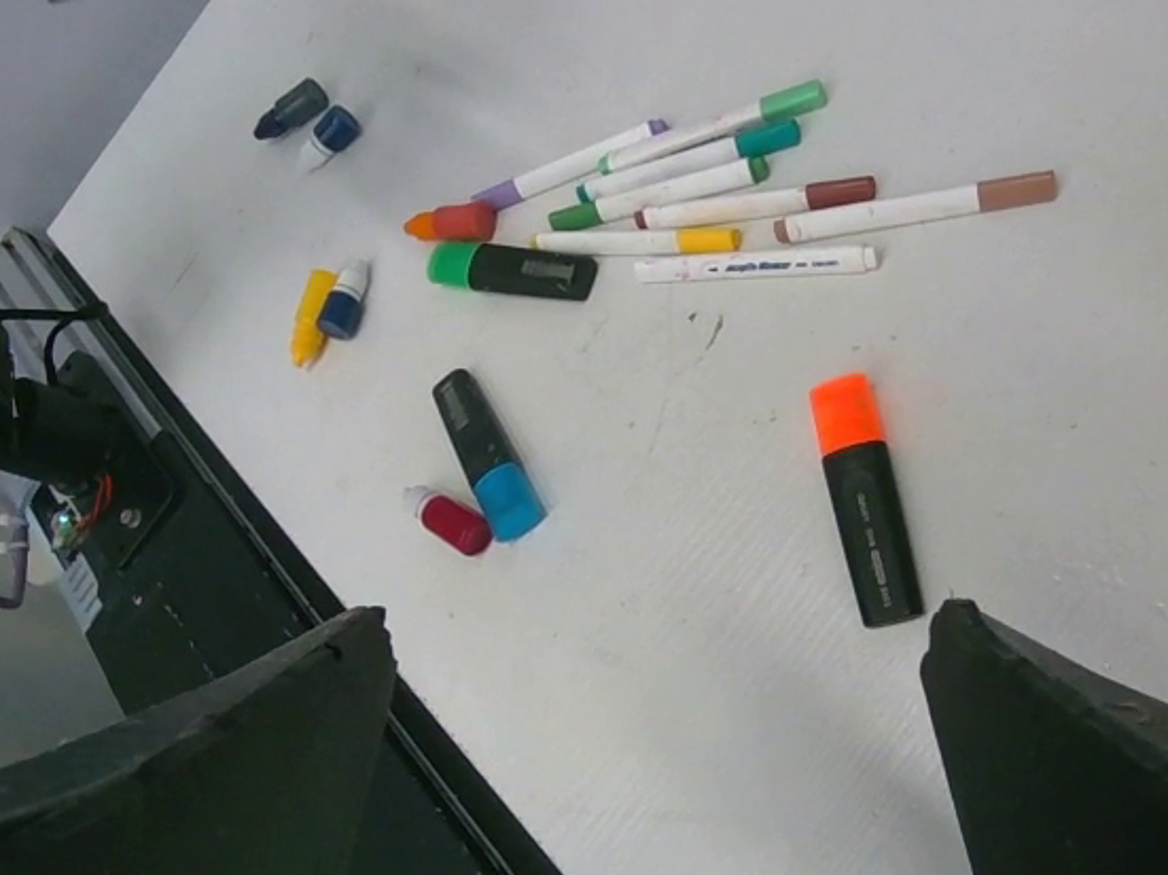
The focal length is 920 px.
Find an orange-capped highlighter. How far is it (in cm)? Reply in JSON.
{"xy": [846, 422], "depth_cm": 37.9}
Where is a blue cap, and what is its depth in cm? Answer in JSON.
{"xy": [509, 507], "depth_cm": 44.6}
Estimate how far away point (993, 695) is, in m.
0.119
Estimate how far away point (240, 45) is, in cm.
70.7
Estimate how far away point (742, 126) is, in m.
0.457
